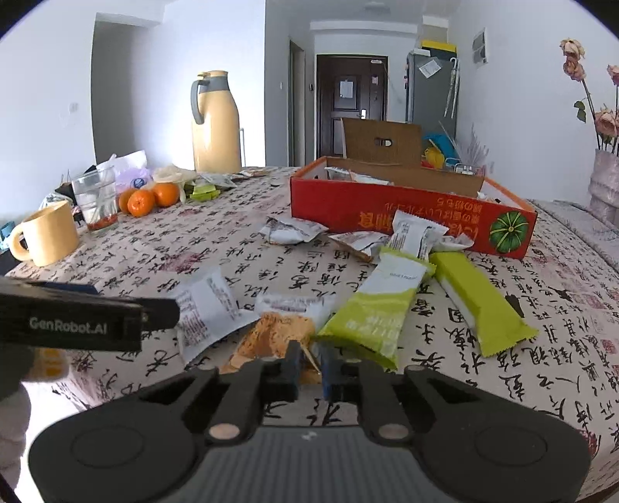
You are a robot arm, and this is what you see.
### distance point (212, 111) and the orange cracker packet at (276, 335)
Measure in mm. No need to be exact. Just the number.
721

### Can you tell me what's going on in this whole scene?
A robot gripper is reaching toward a table covered with a cloth patterned in dark written characters. On the table are several snack packets, a red cardboard box, some oranges, a mug, a glass and a tall yellow jug. Behind it are white walls, a dark door and flowers in a vase off to the right.

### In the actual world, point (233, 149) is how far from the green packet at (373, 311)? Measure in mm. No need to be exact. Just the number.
700

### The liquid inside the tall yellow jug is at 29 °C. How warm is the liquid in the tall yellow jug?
29 °C

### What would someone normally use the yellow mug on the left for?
It is normally used for drinking beverages such as tea or coffee.

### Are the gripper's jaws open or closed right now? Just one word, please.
Open

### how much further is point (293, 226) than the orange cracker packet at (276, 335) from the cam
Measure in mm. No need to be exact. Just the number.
179

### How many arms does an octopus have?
Eight arms

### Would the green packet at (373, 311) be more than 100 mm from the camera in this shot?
Yes.

